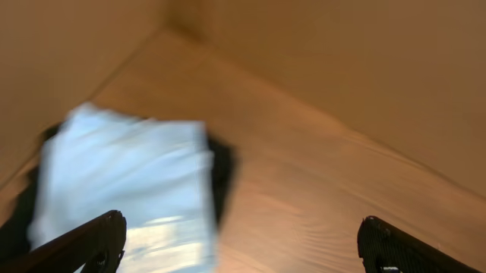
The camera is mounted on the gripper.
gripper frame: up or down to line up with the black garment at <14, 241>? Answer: down
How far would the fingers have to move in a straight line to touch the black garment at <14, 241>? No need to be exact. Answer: about 0.44 m
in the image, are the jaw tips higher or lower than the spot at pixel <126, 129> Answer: lower
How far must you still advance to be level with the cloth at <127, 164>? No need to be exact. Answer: about 0.30 m
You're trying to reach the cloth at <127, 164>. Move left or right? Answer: left
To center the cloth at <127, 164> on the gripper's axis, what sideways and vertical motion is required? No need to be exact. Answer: 0.21 m to the left, 0.17 m down
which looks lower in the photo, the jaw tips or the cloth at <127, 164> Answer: the jaw tips
